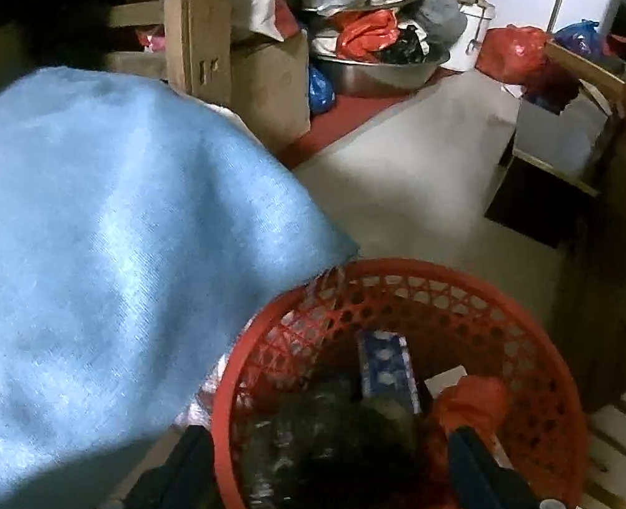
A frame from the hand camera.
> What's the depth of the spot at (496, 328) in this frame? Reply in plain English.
Its depth is about 272 millimeters.
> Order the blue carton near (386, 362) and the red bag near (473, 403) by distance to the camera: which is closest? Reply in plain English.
The nearer one is the red bag.
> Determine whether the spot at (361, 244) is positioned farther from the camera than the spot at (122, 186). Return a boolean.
true
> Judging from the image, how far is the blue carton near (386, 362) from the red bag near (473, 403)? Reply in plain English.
The distance is about 79 millimeters.
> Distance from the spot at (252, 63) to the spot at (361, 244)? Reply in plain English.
That's roughly 440 millimeters.
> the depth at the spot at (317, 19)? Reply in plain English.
Around 1012 millimeters.
